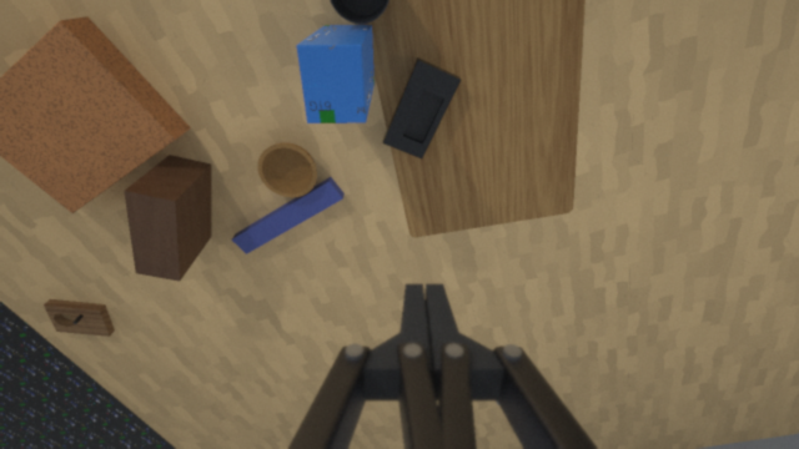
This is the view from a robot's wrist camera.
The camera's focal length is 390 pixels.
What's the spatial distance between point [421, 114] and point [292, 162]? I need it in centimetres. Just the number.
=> 15
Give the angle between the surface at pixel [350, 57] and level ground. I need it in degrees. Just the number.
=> 0
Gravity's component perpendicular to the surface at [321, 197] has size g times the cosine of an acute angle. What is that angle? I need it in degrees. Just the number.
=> 0
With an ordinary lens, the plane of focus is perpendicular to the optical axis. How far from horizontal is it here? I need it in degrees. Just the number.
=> 33
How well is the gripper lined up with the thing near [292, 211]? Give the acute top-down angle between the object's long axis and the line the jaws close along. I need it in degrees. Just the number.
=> 32
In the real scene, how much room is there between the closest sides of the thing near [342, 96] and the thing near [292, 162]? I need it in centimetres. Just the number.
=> 7
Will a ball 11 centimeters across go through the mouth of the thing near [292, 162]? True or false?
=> false
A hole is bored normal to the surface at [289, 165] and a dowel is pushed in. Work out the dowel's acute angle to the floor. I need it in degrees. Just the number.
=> 90
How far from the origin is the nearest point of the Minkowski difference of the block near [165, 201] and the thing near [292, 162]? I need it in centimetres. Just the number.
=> 6
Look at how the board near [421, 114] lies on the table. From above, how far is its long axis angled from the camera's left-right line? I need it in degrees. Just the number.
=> 67
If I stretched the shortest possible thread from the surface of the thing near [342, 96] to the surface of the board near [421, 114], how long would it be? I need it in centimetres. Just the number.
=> 3
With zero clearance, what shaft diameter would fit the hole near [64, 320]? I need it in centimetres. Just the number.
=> 3
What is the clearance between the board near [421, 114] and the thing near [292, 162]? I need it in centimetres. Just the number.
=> 8
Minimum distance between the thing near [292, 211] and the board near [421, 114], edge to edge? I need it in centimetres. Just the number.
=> 8
